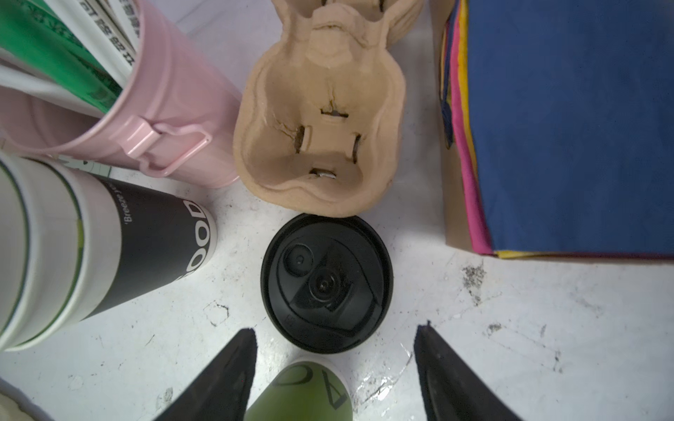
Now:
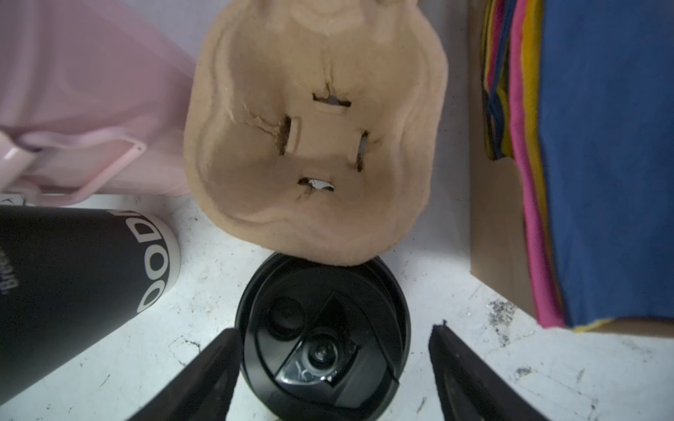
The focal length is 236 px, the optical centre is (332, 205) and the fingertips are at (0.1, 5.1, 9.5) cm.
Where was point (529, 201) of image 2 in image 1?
[465, 169]
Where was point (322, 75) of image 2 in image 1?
[327, 95]
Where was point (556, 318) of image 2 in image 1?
[486, 247]
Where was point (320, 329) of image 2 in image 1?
[323, 266]
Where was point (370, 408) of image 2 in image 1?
[359, 328]
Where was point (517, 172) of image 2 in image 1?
[457, 150]
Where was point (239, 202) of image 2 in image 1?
[268, 179]
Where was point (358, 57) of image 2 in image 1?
[350, 82]
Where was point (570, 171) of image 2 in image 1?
[493, 149]
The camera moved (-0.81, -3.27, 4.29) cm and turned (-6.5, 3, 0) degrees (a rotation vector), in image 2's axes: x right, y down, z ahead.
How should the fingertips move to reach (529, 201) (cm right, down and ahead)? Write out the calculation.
Match in image 1: (465, 169)
Lens distortion: small
Without the rotation = (465, 169) rotated by (6.5, -3, 0) degrees = (452, 142)
Parallax in x = 452 - 529 = -77 px
Pixels from centre = 452 - 332 = 120 px
Depth = (focal length * move right - pixels from centre * move ahead) / parallax = (236 * (-0.81) - 120 * 4.29) / (-77) = (-191.16 - 514.8) / (-77) = -705.96 / (-77) = 9.2 cm
Right of the camera = (x - centre x) * depth / focal length = (529 - 332) * 9.2 / 236 = 7.7 cm
Down from the camera = (y - centre y) * depth / focal length = (201 - 205) * 9.2 / 236 = -0.2 cm
From the fingertips = (right, down, depth) - fingertips = (7.7, -0.2, 9.2) - (0.1, 5.1, 9.5) = (7.6, -5.3, -0.3) cm
Between the fingers? no
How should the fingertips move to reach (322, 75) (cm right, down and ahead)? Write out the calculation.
Match in image 1: (327, 95)
Lens distortion: small, but non-square pixels can throw off triangulation
Estimated depth ~ 12.9 cm
Right of the camera ~ -0.6 cm
Down from the camera ~ -6.6 cm
From the fingertips = (right, down, depth) - fingertips = (-0.6, -6.6, 12.9) - (0.1, 5.1, 9.5) = (-0.7, -11.7, 3.4) cm
Between the fingers? no
